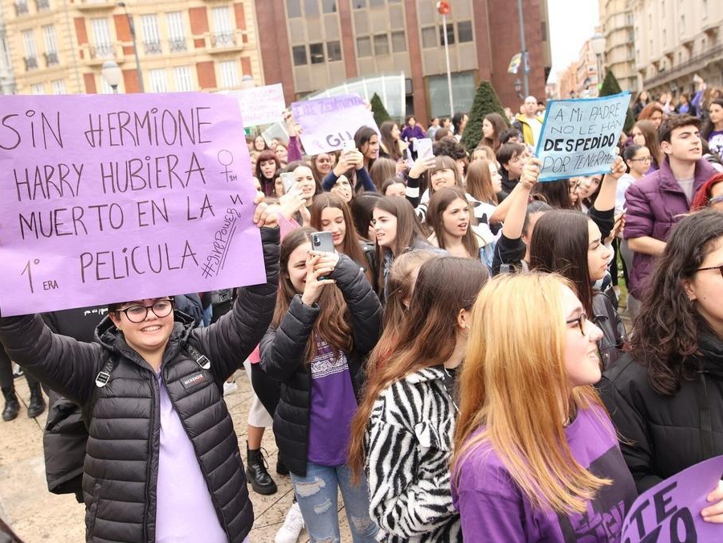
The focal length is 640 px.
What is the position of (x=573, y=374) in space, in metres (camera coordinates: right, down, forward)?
(0.61, 0.30, 1.86)

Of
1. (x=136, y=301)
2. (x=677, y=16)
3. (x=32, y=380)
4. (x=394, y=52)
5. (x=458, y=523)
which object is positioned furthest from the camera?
(x=677, y=16)

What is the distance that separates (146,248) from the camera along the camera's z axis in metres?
2.49

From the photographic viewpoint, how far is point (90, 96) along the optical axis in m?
2.41

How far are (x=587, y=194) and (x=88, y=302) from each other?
4860mm

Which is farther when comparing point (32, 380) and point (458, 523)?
point (32, 380)

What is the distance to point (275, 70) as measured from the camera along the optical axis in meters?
41.2

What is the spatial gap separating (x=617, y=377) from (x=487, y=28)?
135ft

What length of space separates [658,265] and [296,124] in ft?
19.9

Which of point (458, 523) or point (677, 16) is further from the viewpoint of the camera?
point (677, 16)

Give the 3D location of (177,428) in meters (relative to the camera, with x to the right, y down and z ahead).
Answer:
(-0.69, 0.59, 2.44)

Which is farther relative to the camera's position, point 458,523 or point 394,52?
point 394,52

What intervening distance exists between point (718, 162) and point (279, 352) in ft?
16.1

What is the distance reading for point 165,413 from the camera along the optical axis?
8.03ft

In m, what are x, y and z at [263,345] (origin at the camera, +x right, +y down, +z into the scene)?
(-0.49, 0.37, 3.24)

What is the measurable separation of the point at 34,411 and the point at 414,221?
4164mm

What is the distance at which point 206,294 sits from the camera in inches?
230

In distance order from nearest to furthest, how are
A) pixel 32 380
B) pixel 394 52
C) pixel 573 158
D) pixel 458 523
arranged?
pixel 458 523, pixel 573 158, pixel 32 380, pixel 394 52

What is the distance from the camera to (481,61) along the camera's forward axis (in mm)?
40035

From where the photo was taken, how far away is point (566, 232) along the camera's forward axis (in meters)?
3.09

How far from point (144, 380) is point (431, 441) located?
1.12 meters

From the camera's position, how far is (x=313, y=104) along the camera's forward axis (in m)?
7.31

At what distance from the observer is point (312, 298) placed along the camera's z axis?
9.19 feet
